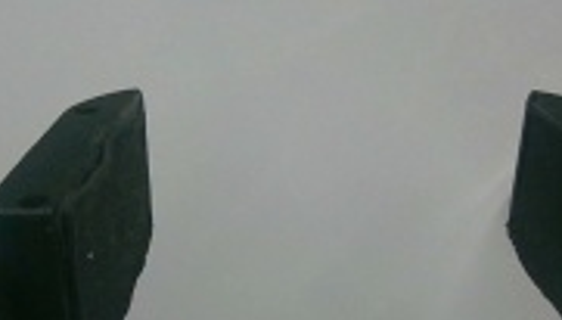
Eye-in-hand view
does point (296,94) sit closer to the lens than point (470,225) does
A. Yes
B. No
B.
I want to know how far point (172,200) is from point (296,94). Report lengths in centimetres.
6 centimeters
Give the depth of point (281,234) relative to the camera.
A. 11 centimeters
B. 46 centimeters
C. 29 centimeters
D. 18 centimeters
D.
